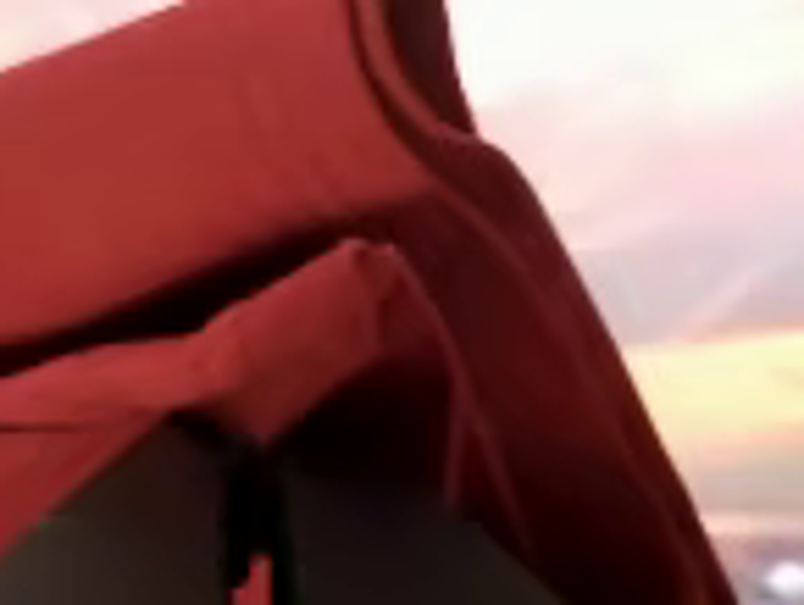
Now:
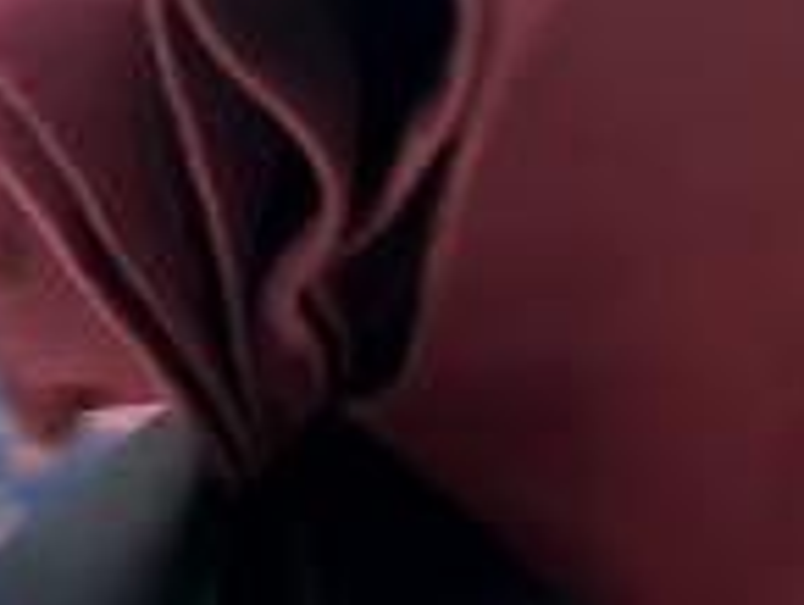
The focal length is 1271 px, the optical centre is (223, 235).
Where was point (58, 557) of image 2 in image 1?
on the gripper
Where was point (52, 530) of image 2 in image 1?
on the gripper
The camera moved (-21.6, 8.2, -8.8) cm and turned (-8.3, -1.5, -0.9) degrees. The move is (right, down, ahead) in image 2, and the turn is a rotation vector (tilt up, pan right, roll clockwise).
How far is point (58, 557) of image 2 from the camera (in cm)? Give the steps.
In image 1: it moves with the camera, so can't triangulate
Depth ≈ 13.3 cm
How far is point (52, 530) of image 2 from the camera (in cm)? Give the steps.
In image 1: it moves with the camera, so can't triangulate
Depth ≈ 13.9 cm
